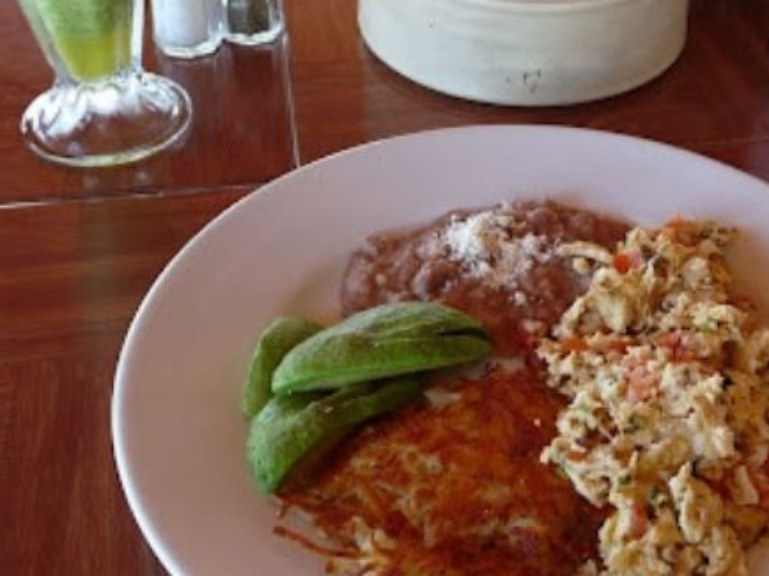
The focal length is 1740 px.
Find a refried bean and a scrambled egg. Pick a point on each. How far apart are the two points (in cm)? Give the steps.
Refried bean: pixel (482, 264), depth ≈ 65.9 cm
Scrambled egg: pixel (683, 422), depth ≈ 58.7 cm
Difference in the image plane ≈ 8.7 cm
Depth difference = 65.9 − 58.7 = 7.2 cm
Straight-line distance = √(difference in the image plane² + depth difference²) = √(8.7² + 7.2²) = 11.3 cm
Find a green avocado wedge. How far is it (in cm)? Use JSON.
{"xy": [381, 348], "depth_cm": 59.2}
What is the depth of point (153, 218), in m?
0.708
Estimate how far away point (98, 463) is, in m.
0.605
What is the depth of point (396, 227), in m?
0.692
